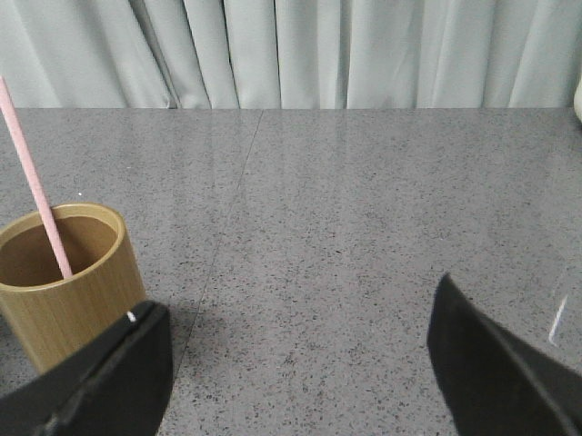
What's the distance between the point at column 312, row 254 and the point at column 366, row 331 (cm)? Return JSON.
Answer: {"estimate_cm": 10.5}
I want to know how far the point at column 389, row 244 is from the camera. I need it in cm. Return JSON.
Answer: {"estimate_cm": 45.5}
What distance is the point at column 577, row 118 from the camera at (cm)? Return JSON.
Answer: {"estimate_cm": 67.7}
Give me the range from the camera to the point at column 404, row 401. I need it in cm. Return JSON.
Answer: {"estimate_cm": 31.6}
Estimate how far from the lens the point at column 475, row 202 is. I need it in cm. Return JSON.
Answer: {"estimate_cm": 51.0}
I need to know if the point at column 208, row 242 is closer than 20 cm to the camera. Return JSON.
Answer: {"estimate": false}
